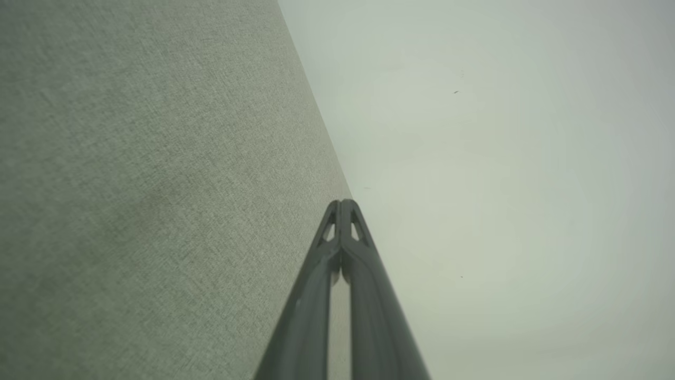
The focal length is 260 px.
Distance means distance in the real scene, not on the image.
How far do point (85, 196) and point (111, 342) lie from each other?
2.67 inches

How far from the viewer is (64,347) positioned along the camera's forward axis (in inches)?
3.72

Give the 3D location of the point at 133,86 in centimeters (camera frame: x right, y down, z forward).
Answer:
(-12.0, -6.7, 14.5)

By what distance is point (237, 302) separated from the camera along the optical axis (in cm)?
18.6

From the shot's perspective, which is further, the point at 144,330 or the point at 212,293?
the point at 212,293

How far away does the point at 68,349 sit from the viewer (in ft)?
0.312

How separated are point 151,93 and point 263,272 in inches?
5.99

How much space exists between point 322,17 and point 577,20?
1.296 ft

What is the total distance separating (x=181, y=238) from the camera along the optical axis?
0.155 m

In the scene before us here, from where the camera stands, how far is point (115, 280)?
116mm

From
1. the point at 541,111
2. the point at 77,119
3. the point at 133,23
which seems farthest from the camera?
the point at 541,111

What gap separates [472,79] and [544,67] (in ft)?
0.360

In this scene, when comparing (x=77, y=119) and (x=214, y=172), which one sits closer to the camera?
(x=77, y=119)

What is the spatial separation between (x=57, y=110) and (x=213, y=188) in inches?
3.59

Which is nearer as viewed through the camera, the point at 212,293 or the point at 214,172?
the point at 212,293

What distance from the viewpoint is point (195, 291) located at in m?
0.156

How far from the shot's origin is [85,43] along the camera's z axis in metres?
0.124

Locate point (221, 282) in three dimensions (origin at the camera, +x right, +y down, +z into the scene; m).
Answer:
(-0.081, 0.056, 0.176)

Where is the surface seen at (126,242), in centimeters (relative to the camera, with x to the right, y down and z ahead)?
(-10.6, 2.1, 12.5)

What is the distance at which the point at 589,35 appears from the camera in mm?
368

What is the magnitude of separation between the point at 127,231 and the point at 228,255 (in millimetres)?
70

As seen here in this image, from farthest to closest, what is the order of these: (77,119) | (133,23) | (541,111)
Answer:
(541,111), (133,23), (77,119)

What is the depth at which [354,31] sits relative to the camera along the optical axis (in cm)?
43.2
